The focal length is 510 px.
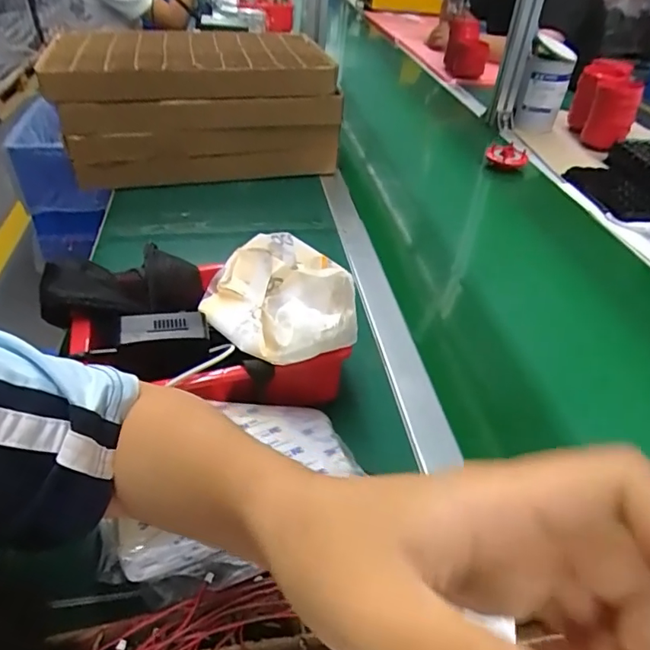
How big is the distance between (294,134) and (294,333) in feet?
1.77

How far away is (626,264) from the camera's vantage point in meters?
0.83

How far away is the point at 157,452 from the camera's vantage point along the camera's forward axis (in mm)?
274

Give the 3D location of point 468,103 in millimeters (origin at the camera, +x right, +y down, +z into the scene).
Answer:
(382, -589, 1370)

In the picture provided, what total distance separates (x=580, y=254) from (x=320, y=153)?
480mm

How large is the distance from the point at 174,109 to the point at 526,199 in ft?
2.17

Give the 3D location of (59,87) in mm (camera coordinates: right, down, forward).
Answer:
(-384, -344, 745)

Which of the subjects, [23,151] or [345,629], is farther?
[23,151]

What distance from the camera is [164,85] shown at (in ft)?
2.55

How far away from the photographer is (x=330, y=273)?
0.45 metres

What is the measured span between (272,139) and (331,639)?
2.778ft

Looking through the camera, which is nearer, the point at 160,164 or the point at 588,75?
the point at 160,164

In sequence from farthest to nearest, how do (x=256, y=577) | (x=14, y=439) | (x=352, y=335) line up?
(x=352, y=335) → (x=256, y=577) → (x=14, y=439)

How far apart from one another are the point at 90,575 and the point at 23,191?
57.20 inches

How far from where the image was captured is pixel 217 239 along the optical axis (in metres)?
0.76

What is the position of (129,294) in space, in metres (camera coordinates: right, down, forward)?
(-0.194, -0.030, 0.509)

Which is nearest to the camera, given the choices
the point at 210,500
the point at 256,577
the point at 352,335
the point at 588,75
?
the point at 210,500

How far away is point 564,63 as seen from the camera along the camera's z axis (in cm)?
116.5

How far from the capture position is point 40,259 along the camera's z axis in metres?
1.60

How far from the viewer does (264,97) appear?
2.718 feet

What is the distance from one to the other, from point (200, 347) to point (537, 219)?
751 millimetres

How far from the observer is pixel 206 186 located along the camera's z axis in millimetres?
866

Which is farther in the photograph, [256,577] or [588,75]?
[588,75]
